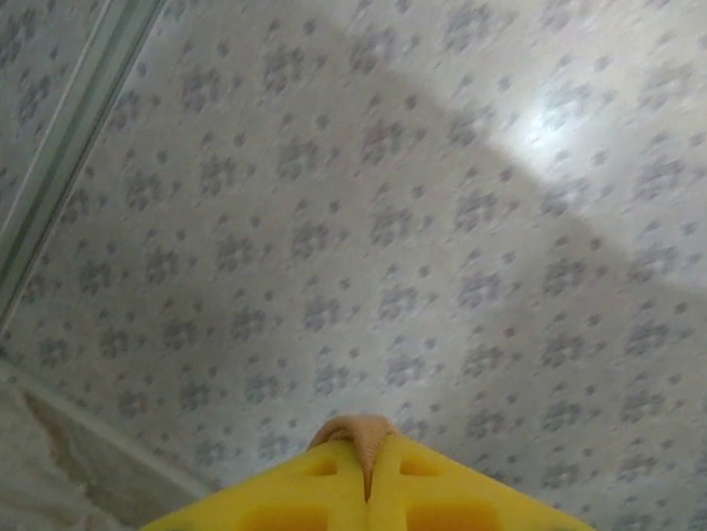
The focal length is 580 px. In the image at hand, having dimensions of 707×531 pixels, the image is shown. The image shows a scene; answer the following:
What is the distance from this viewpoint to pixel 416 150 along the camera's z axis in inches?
22.06

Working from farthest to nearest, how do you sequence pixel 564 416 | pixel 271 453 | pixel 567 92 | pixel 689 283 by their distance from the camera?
1. pixel 271 453
2. pixel 564 416
3. pixel 689 283
4. pixel 567 92

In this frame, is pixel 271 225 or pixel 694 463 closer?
pixel 271 225

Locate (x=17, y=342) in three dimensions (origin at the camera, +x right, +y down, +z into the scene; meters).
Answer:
(-0.415, 0.095, 0.715)

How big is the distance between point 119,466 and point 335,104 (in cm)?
49.4

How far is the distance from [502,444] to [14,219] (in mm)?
597

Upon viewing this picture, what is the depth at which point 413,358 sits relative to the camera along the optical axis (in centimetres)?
65.3

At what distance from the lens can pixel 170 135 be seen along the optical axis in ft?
1.924

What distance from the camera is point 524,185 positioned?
560 mm

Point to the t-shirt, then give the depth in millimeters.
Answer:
(358, 435), 86 millimeters

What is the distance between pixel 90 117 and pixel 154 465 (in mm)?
424

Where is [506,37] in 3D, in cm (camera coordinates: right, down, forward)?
(13.6, -20.3, 51.0)

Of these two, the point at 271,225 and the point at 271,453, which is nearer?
the point at 271,225

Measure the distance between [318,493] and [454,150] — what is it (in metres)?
0.513

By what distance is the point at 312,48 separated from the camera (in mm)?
535

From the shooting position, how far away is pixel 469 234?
587mm

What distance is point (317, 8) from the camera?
52.1cm

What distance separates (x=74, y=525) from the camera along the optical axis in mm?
612
